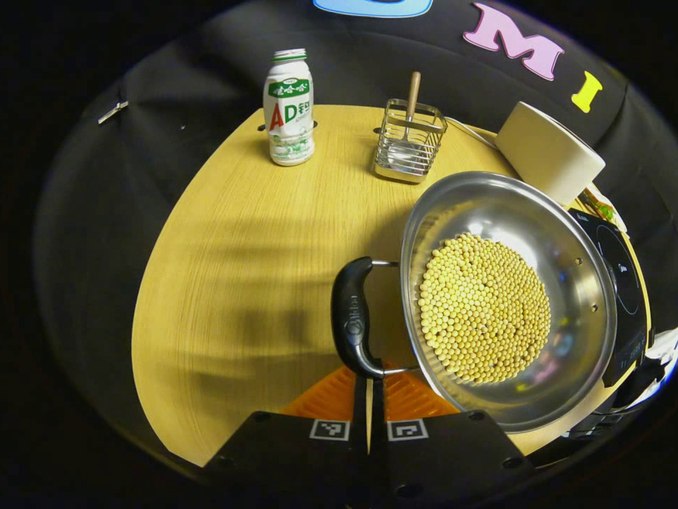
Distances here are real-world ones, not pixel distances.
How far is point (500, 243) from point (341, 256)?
197 mm

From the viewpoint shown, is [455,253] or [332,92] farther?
[332,92]

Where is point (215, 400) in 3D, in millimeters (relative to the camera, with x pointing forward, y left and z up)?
(143, 122, -147)

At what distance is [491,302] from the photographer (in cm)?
19.7

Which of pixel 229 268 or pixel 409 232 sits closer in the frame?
pixel 409 232

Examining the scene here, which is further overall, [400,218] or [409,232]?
[400,218]

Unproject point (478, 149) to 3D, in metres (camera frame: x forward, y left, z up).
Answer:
(0.383, -0.294, 0.269)

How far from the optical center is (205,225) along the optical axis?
0.791 feet

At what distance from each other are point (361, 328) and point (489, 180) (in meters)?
0.227

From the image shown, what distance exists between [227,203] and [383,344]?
0.254 meters

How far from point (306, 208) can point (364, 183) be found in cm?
8.8

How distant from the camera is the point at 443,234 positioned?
0.230m

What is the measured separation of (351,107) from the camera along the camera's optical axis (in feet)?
1.470

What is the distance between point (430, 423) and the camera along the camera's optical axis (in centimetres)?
5.6

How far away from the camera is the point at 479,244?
23.1 centimetres

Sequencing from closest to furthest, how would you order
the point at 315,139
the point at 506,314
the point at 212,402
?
the point at 212,402, the point at 506,314, the point at 315,139

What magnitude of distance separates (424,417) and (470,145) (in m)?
0.538

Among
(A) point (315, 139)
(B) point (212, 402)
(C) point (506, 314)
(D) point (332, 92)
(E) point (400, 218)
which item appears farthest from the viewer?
(D) point (332, 92)

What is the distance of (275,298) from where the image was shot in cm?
20.1

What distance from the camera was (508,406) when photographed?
116 millimetres

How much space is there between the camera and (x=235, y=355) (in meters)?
0.170

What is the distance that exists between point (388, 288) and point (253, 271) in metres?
0.131

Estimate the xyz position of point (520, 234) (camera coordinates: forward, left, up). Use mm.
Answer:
(225, -230, 32)
